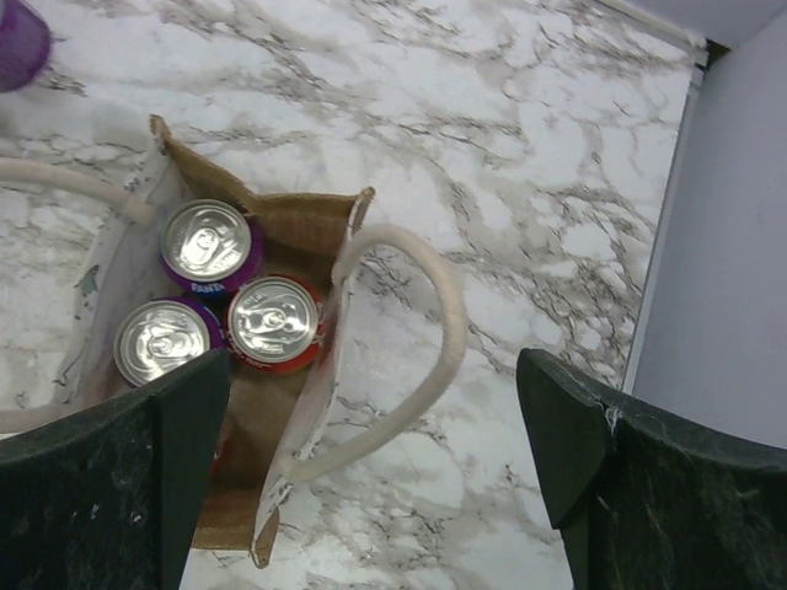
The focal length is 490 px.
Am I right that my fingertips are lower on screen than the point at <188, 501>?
No
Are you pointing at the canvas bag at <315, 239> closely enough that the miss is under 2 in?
No
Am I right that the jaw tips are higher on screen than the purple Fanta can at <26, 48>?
No
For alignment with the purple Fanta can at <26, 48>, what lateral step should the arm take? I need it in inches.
10.3 in left
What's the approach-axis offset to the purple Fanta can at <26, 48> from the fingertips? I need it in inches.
~11.4 in
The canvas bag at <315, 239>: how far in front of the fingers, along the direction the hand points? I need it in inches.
~7.3 in
